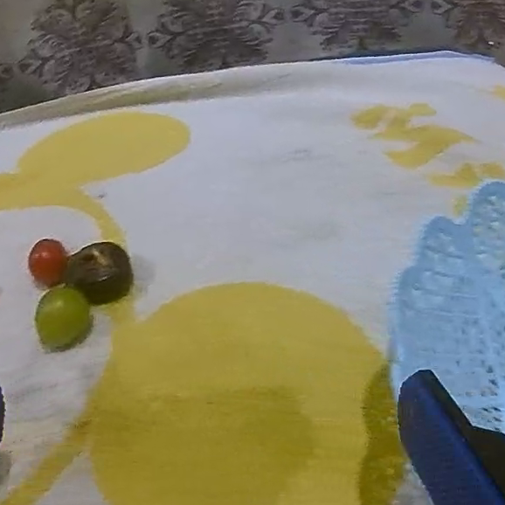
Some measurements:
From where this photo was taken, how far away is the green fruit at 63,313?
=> 0.262m
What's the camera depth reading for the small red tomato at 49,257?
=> 0.307m
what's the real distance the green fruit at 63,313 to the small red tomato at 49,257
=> 0.055m
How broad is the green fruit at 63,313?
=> 0.029m
